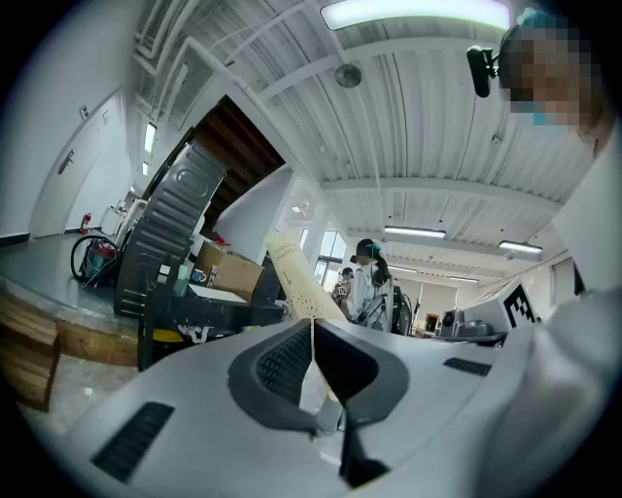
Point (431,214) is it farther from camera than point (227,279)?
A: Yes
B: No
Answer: A
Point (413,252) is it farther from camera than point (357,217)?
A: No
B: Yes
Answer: B
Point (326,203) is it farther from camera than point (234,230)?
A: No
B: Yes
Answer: B
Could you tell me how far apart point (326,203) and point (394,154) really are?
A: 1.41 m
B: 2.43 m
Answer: A
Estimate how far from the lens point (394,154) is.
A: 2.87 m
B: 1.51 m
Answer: B
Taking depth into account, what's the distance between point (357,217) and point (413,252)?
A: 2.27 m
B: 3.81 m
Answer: A
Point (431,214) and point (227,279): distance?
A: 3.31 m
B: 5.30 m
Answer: A
